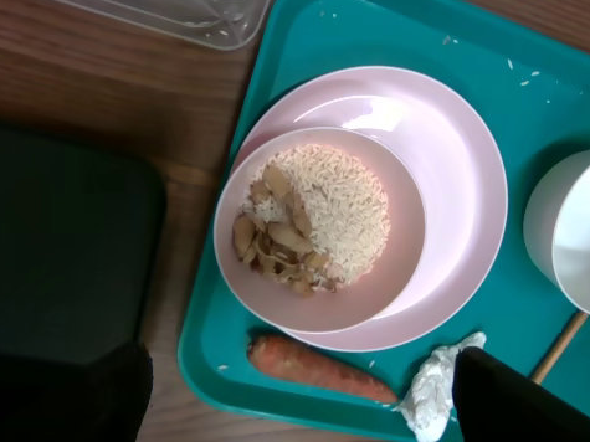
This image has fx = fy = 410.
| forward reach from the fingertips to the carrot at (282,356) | 0.128 metres. |
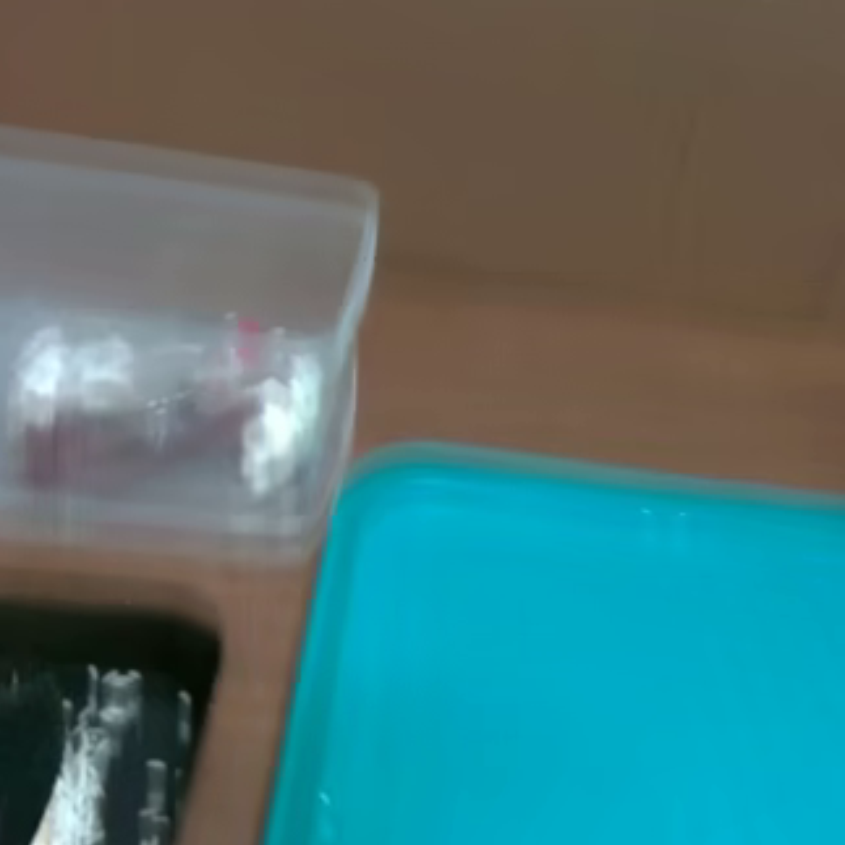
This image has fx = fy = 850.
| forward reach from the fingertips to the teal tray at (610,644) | 0.214 metres. |
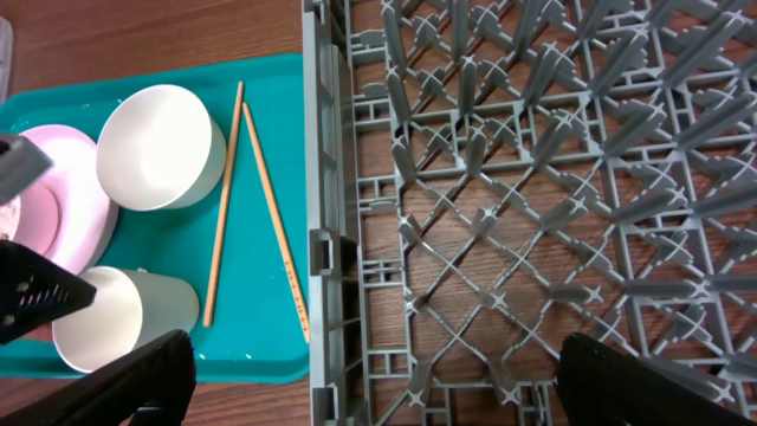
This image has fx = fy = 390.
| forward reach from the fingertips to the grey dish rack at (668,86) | 0.240 metres. |
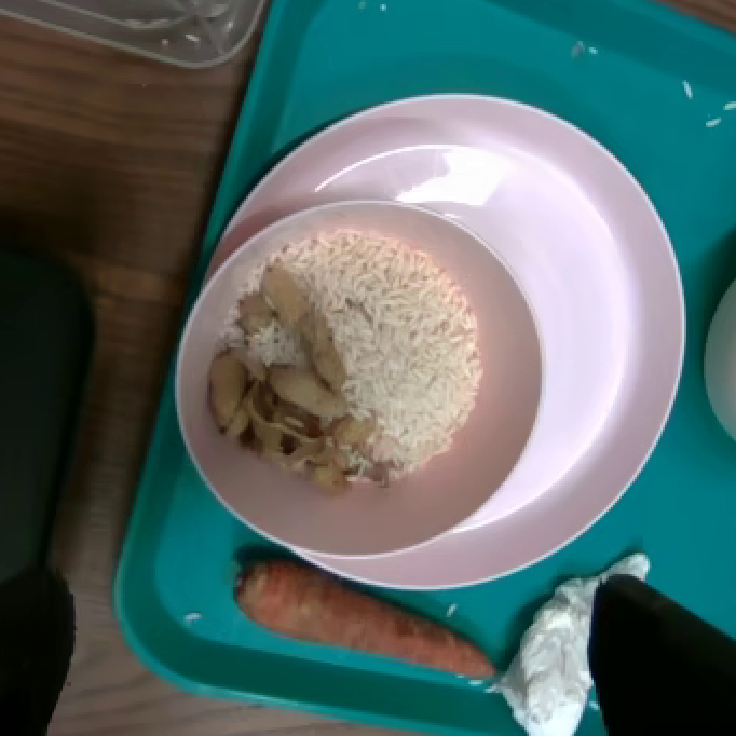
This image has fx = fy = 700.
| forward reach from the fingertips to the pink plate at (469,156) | 0.193 metres. |
